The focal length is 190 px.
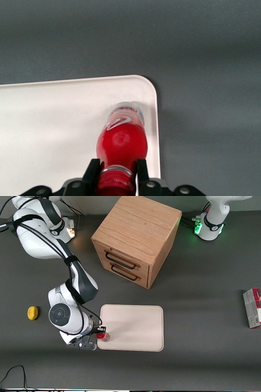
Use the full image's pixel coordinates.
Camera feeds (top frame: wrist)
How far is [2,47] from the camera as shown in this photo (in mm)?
323

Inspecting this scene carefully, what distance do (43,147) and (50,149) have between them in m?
0.011

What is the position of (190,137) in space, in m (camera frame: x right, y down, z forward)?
(0.100, 0.065, 0.315)

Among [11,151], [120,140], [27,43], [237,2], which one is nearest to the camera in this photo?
[120,140]

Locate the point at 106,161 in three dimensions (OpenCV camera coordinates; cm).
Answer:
(-2.0, 5.2, 15.3)

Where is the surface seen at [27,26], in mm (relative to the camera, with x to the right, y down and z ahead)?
(-170, -118, 315)

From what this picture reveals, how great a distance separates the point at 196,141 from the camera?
0.314 metres

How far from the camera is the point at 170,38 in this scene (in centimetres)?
30.0

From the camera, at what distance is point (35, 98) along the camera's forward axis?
327 mm

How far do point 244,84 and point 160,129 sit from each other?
0.147 meters

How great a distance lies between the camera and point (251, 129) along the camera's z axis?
12.01 inches

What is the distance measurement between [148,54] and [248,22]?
0.505 ft

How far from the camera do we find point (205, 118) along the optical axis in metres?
0.309

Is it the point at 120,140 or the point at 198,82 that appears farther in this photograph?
the point at 198,82

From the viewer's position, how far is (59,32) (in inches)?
12.29

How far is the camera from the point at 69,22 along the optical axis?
30.9 cm

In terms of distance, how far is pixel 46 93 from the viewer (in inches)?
12.77

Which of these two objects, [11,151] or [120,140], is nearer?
[120,140]

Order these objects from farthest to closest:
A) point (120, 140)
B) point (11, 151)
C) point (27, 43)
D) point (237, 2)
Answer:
point (11, 151)
point (27, 43)
point (237, 2)
point (120, 140)

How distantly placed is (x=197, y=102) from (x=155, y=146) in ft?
0.327

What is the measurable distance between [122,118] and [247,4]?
0.827 feet

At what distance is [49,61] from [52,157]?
169 mm
